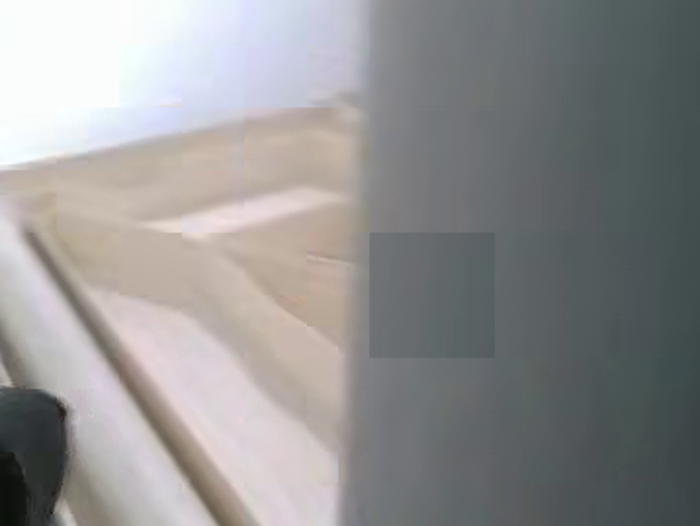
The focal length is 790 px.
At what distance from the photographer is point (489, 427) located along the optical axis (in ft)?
0.15

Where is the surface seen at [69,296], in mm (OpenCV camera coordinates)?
(-115, 14, 313)

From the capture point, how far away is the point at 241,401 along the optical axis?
27.2 cm

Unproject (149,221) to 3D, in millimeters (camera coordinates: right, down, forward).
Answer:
(-106, -21, 410)

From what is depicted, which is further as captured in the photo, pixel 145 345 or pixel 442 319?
pixel 145 345

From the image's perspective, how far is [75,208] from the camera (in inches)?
15.20

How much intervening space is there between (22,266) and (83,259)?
0.127 ft

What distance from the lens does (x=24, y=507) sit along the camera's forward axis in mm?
74

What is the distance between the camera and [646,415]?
4.1cm

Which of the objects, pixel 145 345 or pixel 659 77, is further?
pixel 145 345

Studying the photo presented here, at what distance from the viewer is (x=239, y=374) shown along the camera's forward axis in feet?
0.94

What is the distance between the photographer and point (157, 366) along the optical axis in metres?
0.29

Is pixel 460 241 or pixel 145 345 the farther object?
pixel 145 345

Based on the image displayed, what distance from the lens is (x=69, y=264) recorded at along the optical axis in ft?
1.12

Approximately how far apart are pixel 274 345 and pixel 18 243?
0.13 m

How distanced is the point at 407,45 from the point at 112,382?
0.787ft

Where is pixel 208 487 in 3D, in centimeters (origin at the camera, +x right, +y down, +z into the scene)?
(-4.2, 6.8, 23.0)

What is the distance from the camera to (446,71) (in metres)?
0.04
